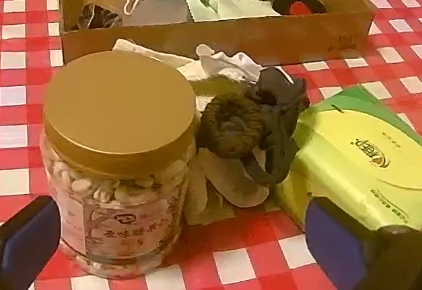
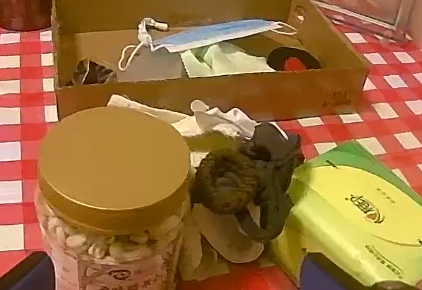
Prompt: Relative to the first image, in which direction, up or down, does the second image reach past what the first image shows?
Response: up

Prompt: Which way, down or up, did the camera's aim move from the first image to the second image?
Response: up

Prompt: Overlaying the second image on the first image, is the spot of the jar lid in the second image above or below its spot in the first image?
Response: below

